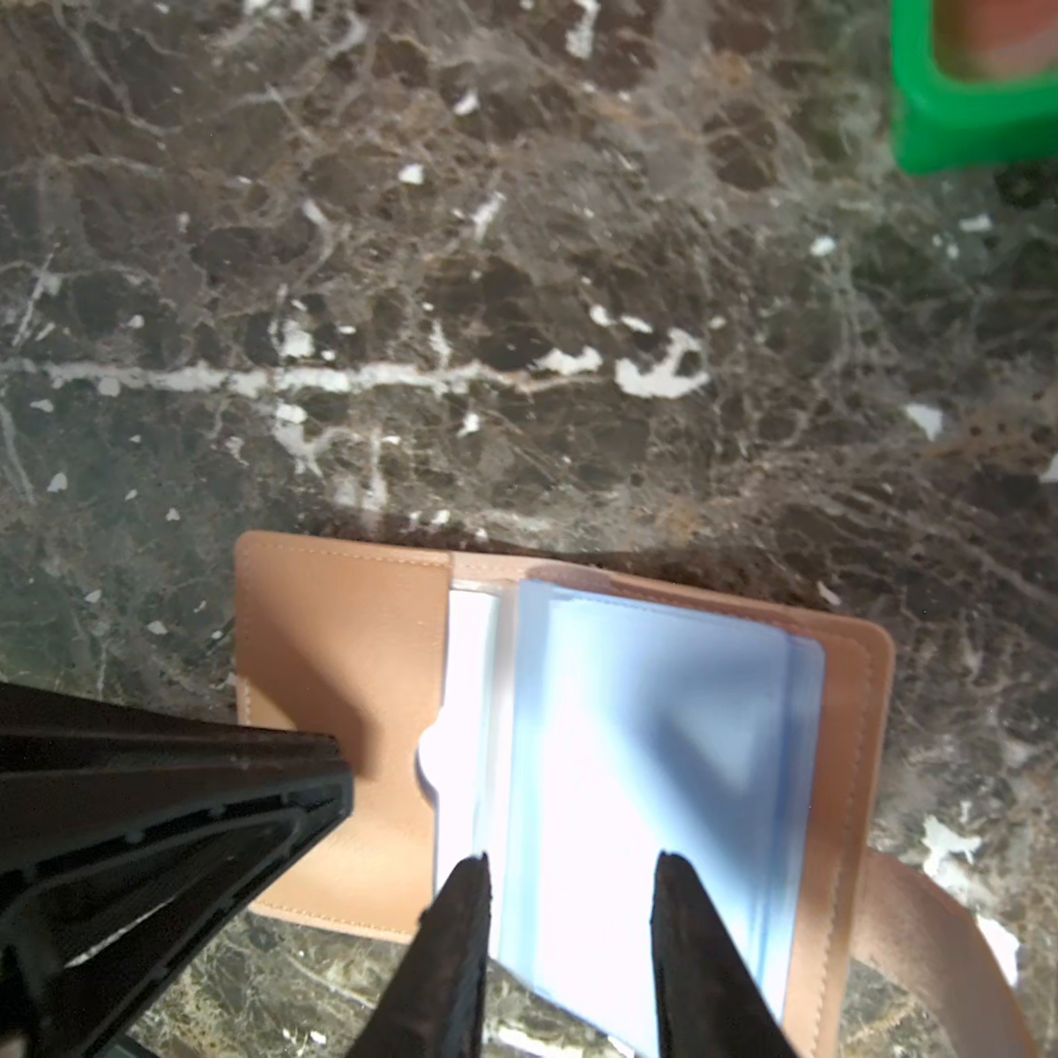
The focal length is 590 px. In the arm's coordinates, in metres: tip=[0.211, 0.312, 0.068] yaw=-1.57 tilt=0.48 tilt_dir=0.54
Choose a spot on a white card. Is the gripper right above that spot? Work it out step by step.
White card: at (462, 696)
Going straight down, the gripper lands at: (620, 759)
Error right in the image ~ -0.042 m
Error up in the image ~ 0.010 m
Image right, in the arm's axes = (cos(yaw), sin(yaw)) = (cos(-1.57), sin(-1.57)) = (0.001, -1.000)
Image up, in the arm's axes = (-sin(yaw), cos(yaw)) = (1.000, 0.001)
Move = error right * image right + error up * image up = -0.042 * (0.001, -1.000) + 0.010 * (1.000, 0.001) = (0.010, 0.042) m
Goal = tip + move = (0.211, 0.312) + (0.010, 0.042) = (0.221, 0.354) m
Distance to move = sqrt(0.010**2 + 0.042**2) = 0.043 m
Lined up (within 0.02 m)? 0.043 >= 0.02, so no
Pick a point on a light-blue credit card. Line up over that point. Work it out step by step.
Light-blue credit card: at (651, 733)
Going straight down, the gripper lands at: (620, 759)
Error right in the image ~ 0.007 m
Error up in the image ~ 0.007 m
Image right, in the arm's axes = (cos(yaw), sin(yaw)) = (cos(-1.57), sin(-1.57)) = (0.001, -1.000)
Image up, in the arm's axes = (-sin(yaw), cos(yaw)) = (1.000, 0.001)
Move = error right * image right + error up * image up = 0.007 * (0.001, -1.000) + 0.007 * (1.000, 0.001) = (0.007, -0.007) m
Goal = tip + move = (0.211, 0.312) + (0.007, -0.007) = (0.218, 0.305) m
Distance to move = sqrt(0.007**2 + (-0.007)**2) = 0.010 m
Lined up before the move (within 0.02 m)? 0.010 < 0.02, so yes
